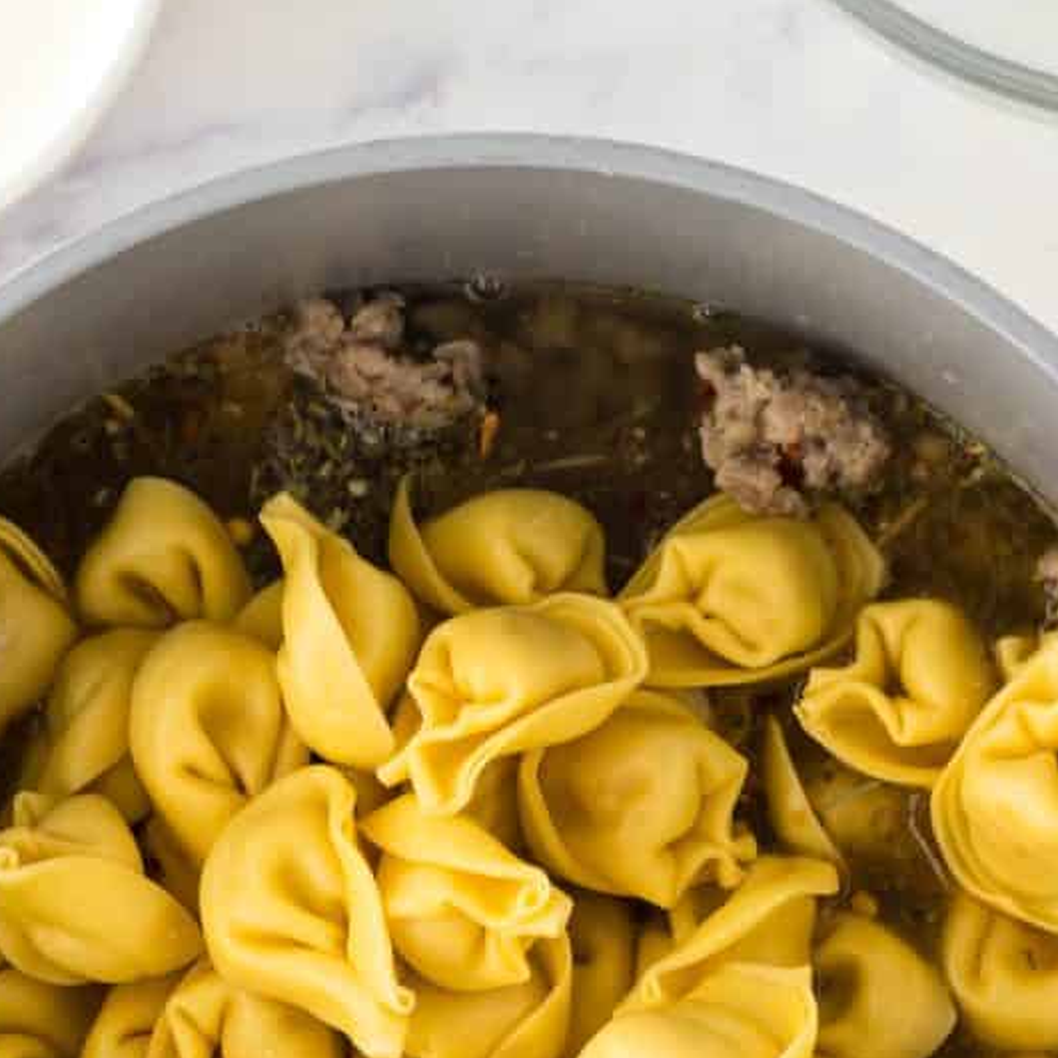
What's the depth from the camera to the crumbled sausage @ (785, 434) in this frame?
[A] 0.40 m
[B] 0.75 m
[B] 0.75 m
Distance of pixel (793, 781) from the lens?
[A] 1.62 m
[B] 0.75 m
[B] 0.75 m
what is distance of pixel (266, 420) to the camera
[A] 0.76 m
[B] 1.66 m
[A] 0.76 m
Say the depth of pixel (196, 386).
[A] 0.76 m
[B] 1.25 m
[A] 0.76 m
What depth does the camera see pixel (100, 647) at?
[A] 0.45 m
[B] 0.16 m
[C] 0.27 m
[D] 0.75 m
[D] 0.75 m
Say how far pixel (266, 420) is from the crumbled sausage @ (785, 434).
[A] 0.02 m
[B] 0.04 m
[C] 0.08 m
[C] 0.08 m
